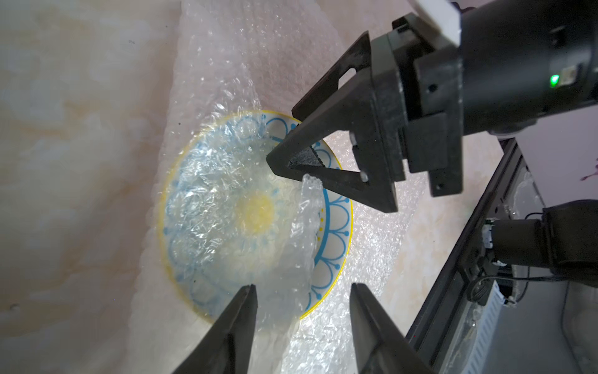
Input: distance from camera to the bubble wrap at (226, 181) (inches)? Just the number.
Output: 5.6
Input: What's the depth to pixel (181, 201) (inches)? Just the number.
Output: 4.7
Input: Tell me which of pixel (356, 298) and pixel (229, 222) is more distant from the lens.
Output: pixel (229, 222)
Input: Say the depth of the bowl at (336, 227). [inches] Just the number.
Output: 6.4
